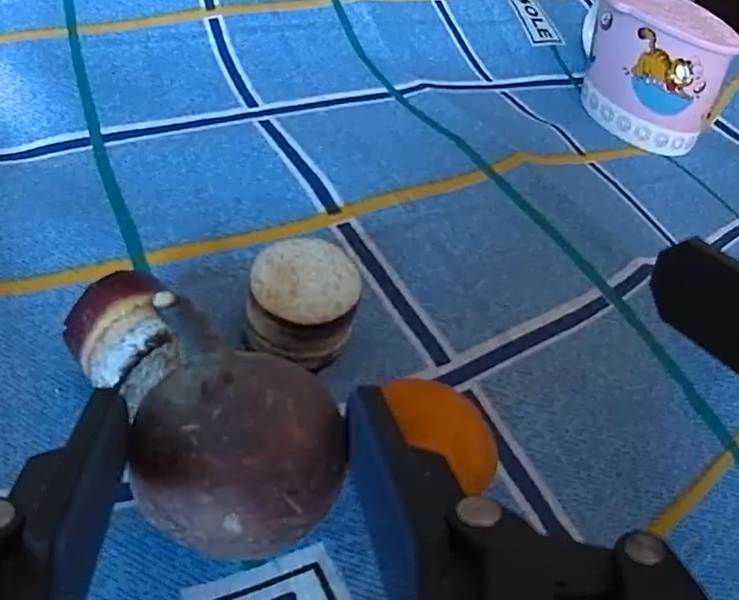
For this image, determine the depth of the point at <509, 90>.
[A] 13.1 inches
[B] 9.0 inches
A
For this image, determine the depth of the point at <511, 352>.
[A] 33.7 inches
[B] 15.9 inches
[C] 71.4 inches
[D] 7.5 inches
D
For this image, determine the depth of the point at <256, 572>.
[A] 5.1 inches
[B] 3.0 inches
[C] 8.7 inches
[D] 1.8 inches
A
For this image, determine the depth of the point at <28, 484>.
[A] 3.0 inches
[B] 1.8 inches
A
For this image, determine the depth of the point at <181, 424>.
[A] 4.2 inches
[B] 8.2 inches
A
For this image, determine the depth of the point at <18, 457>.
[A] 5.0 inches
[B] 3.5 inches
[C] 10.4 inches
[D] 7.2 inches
A
